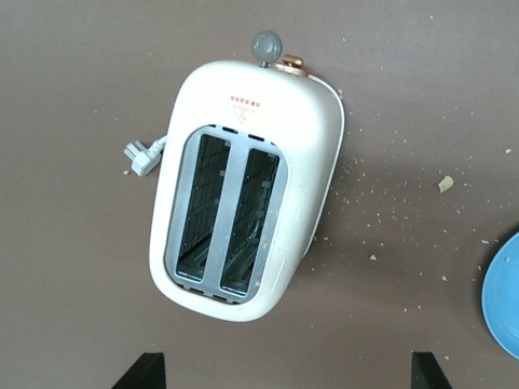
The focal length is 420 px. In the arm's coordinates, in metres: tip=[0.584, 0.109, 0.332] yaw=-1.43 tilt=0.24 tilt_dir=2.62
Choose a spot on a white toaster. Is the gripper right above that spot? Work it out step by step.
White toaster: at (244, 204)
Spot straight below the gripper: (351, 175)
Error right in the image ≈ -0.082 m
Error up in the image ≈ 0.006 m (measured parallel to the ground, though from here the point appears below the landing spot)
Image right, in the arm's axes = (cos(yaw), sin(yaw)) = (cos(-1.43), sin(-1.43)) = (0.140, -0.990)
Image up, in the arm's axes = (-sin(yaw), cos(yaw)) = (0.990, 0.140)
Move = error right * image right + error up * image up = -0.082 * (0.140, -0.990) + 0.006 * (0.990, 0.140) = (-0.006, 0.082) m
New position = tip + move = (0.584, 0.109) + (-0.006, 0.082) = (0.578, 0.191) m
Distance to move = sqrt((-0.006)^2 + 0.082^2) = 0.082 m
Lined up (within 0.02 m)? 0.082 >= 0.02, so no
